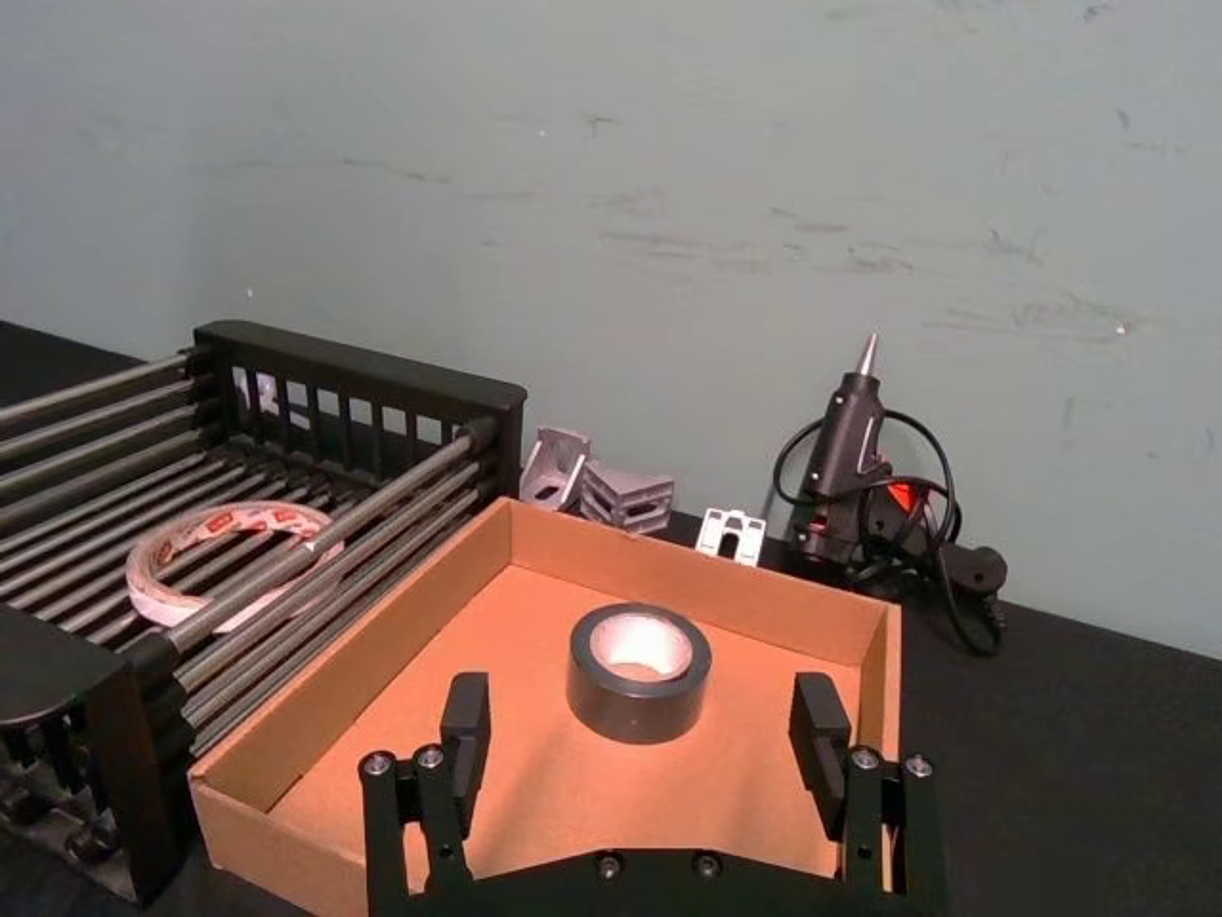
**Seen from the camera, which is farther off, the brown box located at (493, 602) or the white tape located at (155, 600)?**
The farther one is the brown box.

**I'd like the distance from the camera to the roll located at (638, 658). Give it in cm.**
It's about 33.9 centimetres away.

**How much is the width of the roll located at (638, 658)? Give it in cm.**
Roughly 5.5 centimetres.

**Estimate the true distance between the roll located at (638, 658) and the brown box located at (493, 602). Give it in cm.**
They're about 8.2 centimetres apart.

